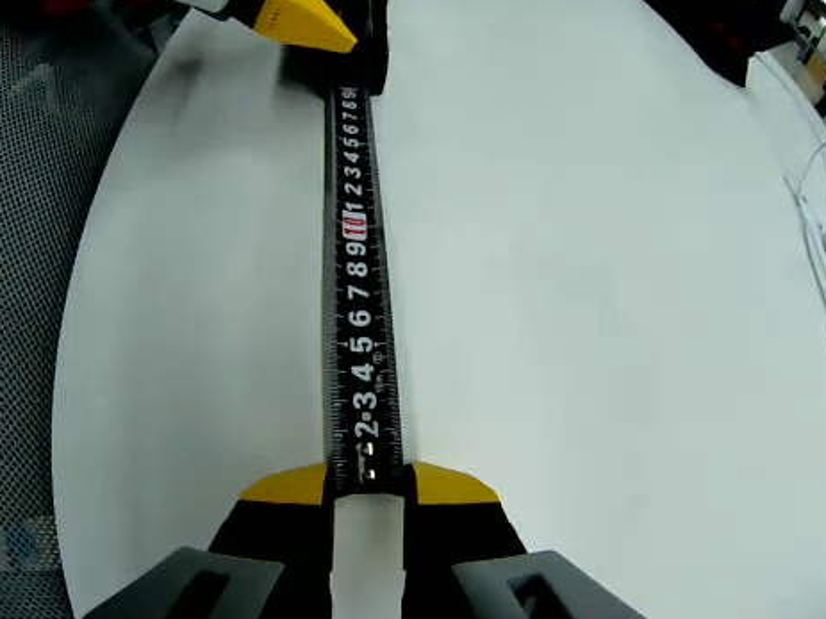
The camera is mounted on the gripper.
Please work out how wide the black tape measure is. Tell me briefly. The width across the black tape measure works out to 2.1 cm.
